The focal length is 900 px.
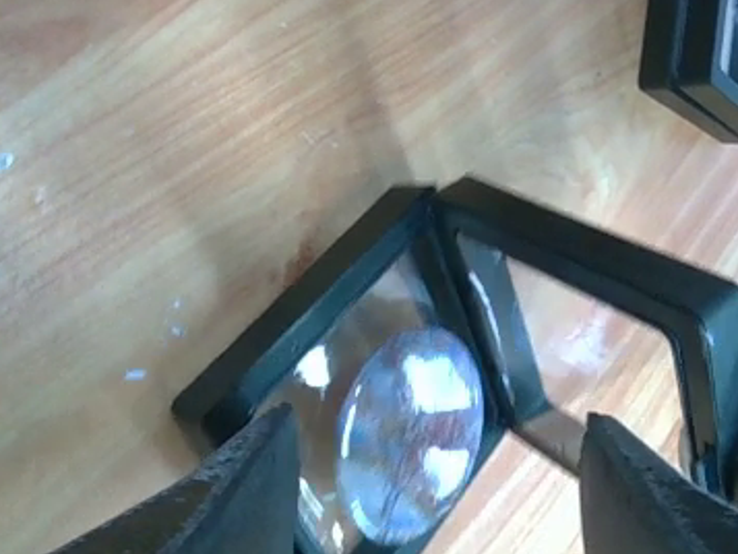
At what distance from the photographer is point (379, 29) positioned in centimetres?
19.1

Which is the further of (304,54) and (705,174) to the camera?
(705,174)

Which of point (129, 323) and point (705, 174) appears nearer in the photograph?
point (129, 323)

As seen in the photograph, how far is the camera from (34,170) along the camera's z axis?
0.14m

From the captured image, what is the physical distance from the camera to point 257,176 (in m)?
0.17

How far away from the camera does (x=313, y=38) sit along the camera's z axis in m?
0.18

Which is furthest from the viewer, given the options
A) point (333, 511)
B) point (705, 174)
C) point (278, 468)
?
point (705, 174)

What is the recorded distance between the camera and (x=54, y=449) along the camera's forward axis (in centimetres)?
14.5

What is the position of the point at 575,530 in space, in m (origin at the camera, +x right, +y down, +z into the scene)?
(0.062, 0.076, 0.259)

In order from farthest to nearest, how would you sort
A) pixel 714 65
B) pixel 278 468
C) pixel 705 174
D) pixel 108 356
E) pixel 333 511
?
1. pixel 705 174
2. pixel 714 65
3. pixel 333 511
4. pixel 108 356
5. pixel 278 468

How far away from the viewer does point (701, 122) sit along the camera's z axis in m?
0.29

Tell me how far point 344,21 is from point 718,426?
0.11 m

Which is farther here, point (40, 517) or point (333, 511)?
point (333, 511)

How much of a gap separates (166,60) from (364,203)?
52 mm

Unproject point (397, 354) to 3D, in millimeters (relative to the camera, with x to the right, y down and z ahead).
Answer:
(6, 15, 174)

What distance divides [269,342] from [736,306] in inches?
3.10

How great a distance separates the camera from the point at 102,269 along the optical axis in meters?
0.15

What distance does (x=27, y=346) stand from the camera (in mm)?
141

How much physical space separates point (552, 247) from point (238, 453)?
64 millimetres

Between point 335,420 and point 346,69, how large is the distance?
0.232 ft

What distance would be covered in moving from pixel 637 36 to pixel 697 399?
0.16m

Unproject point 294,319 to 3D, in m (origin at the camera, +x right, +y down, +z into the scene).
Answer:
(-0.013, 0.008, 0.162)

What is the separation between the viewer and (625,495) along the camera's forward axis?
109 mm
